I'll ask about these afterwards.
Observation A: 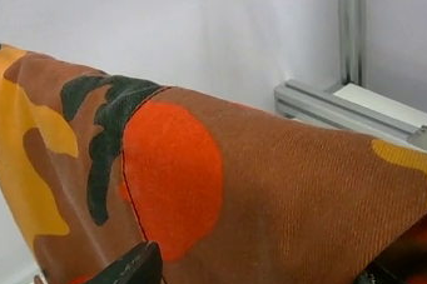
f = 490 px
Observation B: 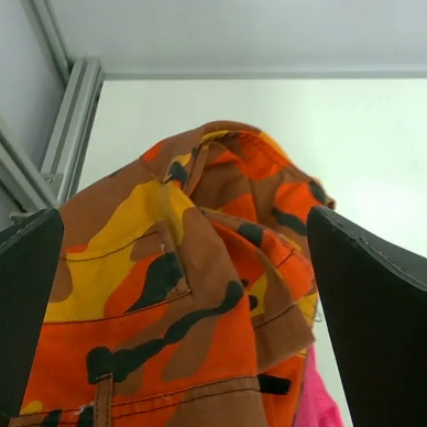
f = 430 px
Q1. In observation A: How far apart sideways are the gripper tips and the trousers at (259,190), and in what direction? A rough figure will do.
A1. right: 5 millimetres

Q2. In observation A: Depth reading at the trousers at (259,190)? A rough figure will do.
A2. 138 millimetres

